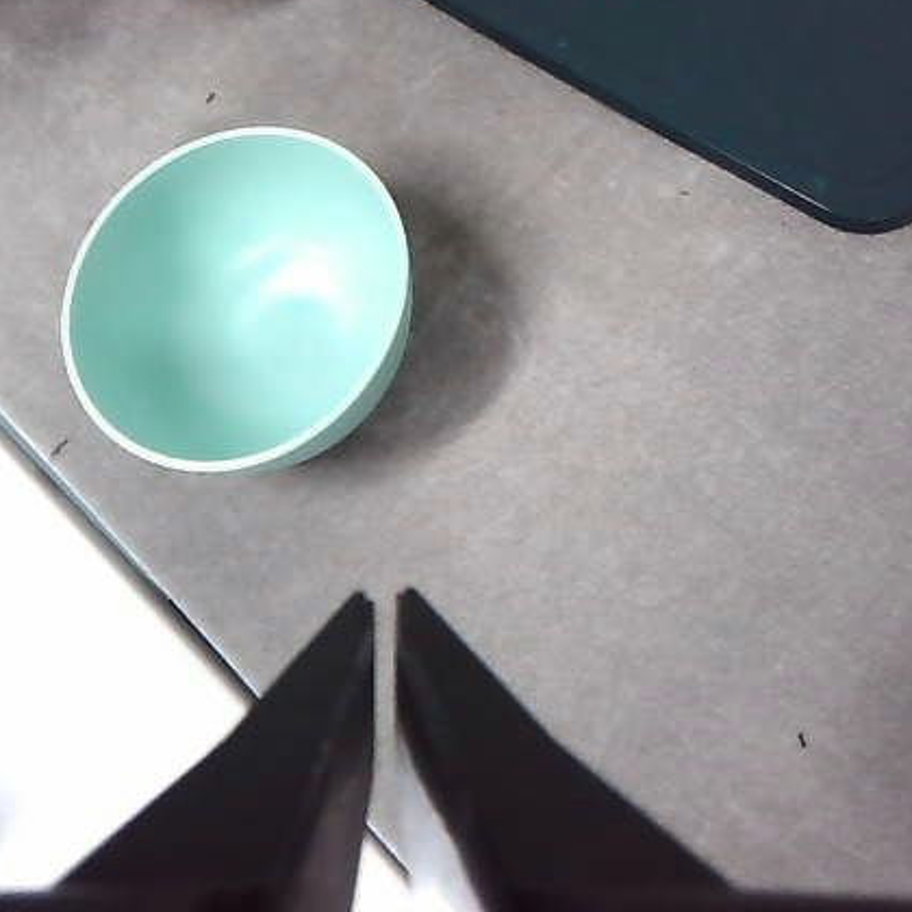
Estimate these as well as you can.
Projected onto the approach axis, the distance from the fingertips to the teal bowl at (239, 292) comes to 25.6 cm.
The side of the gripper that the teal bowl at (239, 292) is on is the left.
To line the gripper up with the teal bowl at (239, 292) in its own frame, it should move 5.4 cm left and 2.8 cm down.
